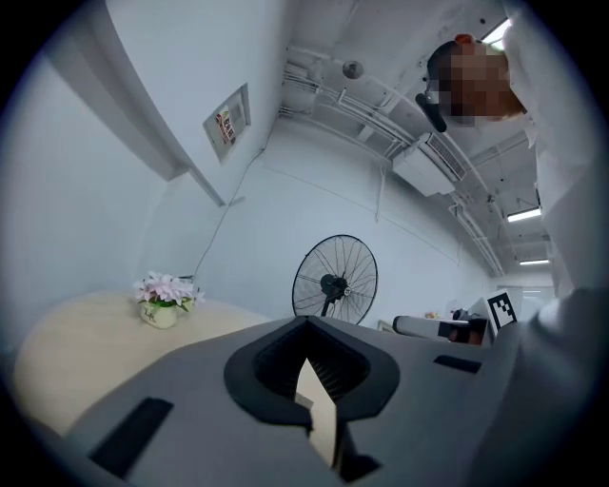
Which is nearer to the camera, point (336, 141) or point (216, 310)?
point (216, 310)

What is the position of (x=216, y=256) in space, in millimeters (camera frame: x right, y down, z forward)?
(-968, 128, 1418)

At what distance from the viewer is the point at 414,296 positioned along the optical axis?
1922 mm

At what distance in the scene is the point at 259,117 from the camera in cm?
120.7

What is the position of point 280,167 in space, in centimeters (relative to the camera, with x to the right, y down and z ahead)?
(-32.1, -97.9, 168.7)

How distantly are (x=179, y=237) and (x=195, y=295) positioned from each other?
752 millimetres

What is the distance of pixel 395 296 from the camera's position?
72.53 inches

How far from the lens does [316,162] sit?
180.1 centimetres

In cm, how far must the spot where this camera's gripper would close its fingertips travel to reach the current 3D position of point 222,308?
81.8

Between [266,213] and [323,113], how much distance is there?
1746 millimetres

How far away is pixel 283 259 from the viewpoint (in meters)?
1.58

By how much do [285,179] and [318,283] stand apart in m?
1.33

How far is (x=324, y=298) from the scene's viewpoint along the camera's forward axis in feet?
3.43

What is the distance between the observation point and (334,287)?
1.02m

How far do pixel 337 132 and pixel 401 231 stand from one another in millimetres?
1796

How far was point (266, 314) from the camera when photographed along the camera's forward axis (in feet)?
4.84

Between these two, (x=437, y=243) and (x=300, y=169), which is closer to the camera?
(x=300, y=169)

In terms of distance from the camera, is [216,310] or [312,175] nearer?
[216,310]

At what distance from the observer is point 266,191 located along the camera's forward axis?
1.62 metres

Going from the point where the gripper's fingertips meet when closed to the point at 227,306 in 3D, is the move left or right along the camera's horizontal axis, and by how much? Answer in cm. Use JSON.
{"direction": "left", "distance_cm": 47.0}

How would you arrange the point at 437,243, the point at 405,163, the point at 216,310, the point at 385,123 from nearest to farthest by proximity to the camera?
the point at 216,310 → the point at 385,123 → the point at 405,163 → the point at 437,243

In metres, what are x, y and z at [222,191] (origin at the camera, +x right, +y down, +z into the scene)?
(-0.787, -0.502, 1.204)

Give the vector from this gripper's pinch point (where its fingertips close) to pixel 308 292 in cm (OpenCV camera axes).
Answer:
(1.6, 28.4, 87.0)

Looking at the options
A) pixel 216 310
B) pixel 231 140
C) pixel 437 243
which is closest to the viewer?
pixel 216 310

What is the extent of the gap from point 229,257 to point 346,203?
158.3 cm

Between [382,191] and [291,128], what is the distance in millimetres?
1639

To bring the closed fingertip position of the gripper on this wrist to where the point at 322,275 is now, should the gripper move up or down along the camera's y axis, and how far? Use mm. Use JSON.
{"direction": "down", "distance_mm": 168}
